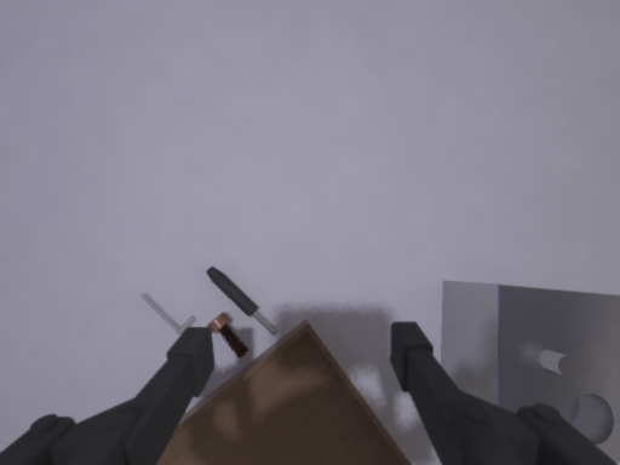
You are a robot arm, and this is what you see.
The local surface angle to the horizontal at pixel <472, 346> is 90°.
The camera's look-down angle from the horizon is 81°.
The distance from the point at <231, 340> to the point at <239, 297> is 2.4 cm.
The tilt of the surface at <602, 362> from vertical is 90°.
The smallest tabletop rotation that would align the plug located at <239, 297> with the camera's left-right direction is 43°.
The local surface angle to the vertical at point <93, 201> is 90°.
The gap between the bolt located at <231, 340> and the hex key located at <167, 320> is 0.9 cm.
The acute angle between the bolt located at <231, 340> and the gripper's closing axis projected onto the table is 52°.
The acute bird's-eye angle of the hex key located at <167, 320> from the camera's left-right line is 44°.
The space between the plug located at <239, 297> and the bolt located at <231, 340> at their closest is 0.7 cm.
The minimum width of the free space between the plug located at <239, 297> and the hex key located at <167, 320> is 2.2 cm.
